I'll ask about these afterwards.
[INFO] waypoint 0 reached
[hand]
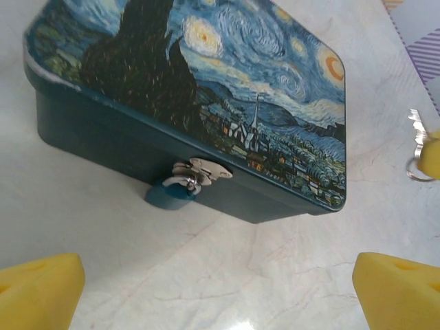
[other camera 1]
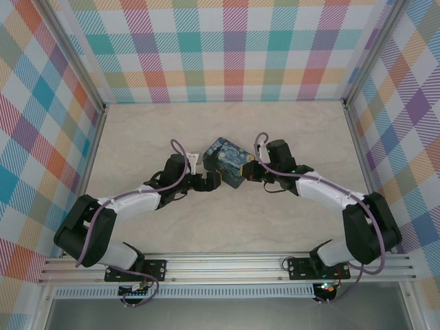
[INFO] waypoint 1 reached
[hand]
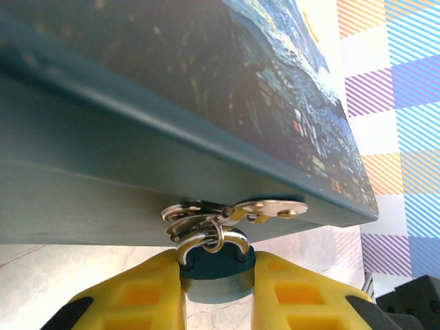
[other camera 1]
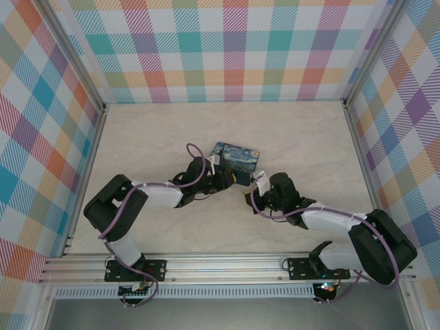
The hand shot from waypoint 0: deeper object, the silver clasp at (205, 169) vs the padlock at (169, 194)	The padlock.
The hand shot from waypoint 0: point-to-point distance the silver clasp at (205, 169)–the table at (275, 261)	12.1 centimetres.
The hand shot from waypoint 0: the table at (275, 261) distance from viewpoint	21.2 centimetres.
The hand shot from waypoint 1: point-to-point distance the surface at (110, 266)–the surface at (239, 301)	12.0 centimetres.
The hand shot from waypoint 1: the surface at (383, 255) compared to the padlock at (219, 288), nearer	The padlock at (219, 288).
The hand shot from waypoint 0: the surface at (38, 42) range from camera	9.4 centimetres.
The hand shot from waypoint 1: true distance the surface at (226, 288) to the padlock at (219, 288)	0.3 centimetres.
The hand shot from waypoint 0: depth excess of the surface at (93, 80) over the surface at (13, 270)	2.5 centimetres.
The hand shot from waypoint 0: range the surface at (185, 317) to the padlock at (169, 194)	7.7 centimetres.
